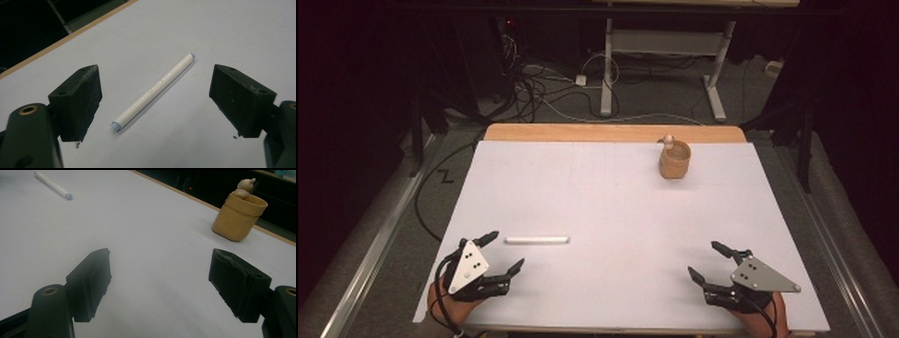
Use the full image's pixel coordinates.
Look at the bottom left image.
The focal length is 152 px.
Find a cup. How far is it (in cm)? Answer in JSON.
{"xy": [239, 217], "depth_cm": 27.4}
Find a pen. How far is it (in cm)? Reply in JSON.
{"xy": [54, 184], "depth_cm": 32.0}
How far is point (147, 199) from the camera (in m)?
0.39
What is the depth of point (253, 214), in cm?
26.8
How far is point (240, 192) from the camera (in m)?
0.29
